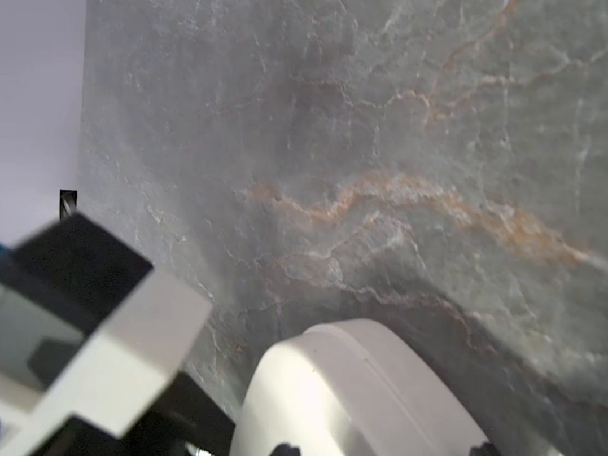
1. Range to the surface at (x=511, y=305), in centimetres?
9.9 centimetres
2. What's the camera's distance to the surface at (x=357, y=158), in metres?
0.150 metres
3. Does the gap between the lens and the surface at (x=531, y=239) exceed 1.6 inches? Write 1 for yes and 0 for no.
1
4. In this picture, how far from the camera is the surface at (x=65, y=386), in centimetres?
10.4 centimetres
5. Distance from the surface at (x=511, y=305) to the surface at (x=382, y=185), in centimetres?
6.1 centimetres
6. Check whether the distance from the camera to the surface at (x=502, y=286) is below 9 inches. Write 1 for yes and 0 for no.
1
